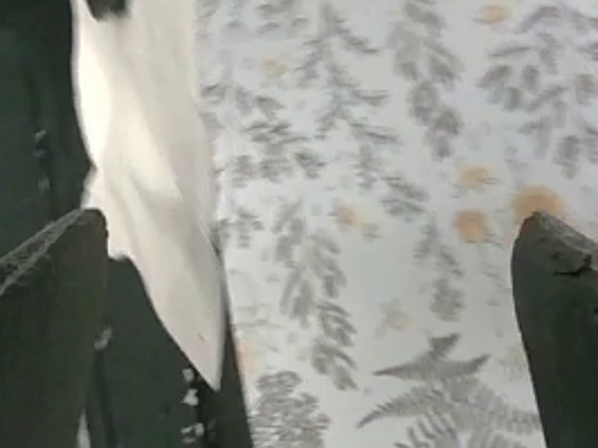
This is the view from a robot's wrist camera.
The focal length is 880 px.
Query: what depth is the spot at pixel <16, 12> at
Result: In this image, the depth of the spot at pixel <16, 12> is roughly 20.4 inches.
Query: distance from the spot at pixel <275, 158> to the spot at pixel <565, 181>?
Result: From the spot at pixel <275, 158> to the spot at pixel <565, 181> it is 6.4 inches.
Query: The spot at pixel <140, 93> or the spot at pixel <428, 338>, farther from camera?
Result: Of the spot at pixel <140, 93> and the spot at pixel <428, 338>, the more distant from the viewpoint is the spot at pixel <428, 338>.
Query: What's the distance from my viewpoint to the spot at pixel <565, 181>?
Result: Looking through the camera, the spot at pixel <565, 181> is about 19.3 inches away.
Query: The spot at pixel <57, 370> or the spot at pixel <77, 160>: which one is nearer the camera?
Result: Between the spot at pixel <77, 160> and the spot at pixel <57, 370>, the nearer to the camera turns out to be the spot at pixel <57, 370>.
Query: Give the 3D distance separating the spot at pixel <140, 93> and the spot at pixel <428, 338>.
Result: The distance separating the spot at pixel <140, 93> and the spot at pixel <428, 338> is roughly 13.3 inches.
